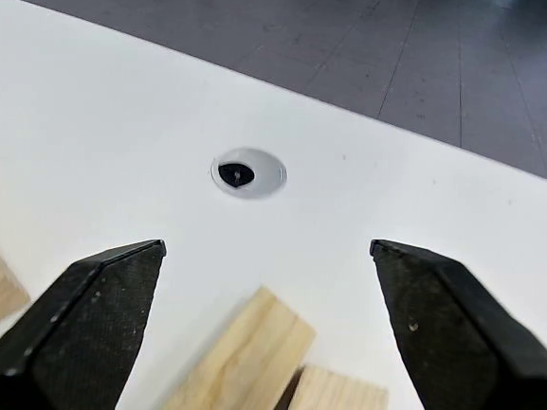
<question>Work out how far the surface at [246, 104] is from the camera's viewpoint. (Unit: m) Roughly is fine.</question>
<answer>0.32 metres</answer>
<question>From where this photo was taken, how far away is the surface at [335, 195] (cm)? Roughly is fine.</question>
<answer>25 centimetres</answer>
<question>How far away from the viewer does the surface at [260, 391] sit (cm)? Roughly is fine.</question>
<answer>13 centimetres</answer>
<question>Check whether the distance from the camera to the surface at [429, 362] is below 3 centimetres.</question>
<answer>no</answer>
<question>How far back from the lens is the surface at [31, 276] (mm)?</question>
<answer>159 millimetres</answer>
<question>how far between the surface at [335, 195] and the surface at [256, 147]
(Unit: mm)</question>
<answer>86 millimetres</answer>
